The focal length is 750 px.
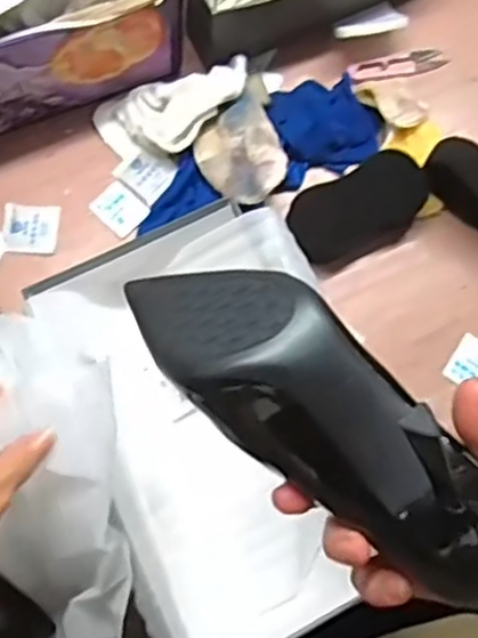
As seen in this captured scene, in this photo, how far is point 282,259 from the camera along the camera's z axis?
568 mm

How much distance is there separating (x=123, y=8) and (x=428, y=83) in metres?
0.33

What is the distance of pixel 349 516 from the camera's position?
366mm

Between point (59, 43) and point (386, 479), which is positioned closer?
point (386, 479)

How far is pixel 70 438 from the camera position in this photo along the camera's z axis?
45.1 cm

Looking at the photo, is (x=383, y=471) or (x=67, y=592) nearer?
(x=383, y=471)

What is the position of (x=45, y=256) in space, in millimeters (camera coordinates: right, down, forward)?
(-171, -56, 657)

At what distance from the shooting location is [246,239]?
58.6 centimetres

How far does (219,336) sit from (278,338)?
0.094 ft

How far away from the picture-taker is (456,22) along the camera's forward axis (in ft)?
2.40

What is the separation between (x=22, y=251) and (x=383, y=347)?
12.87 inches

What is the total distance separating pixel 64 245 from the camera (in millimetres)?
661

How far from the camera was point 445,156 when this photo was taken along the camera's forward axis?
2.100ft

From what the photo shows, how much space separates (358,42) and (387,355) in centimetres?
31.9

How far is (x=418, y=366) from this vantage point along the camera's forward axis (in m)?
0.66

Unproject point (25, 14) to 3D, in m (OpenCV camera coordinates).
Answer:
(-0.165, -0.235, 0.554)

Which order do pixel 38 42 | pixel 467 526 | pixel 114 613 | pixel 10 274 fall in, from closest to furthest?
pixel 467 526
pixel 114 613
pixel 38 42
pixel 10 274

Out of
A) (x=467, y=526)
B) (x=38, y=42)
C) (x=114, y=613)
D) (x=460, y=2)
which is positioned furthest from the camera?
(x=460, y=2)

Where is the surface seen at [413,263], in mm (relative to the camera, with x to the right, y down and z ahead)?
(158, -52, 683)

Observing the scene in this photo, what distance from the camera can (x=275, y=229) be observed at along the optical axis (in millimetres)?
574

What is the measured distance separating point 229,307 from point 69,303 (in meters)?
0.24

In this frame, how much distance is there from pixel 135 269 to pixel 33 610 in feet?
0.84

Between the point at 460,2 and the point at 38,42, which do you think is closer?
the point at 38,42
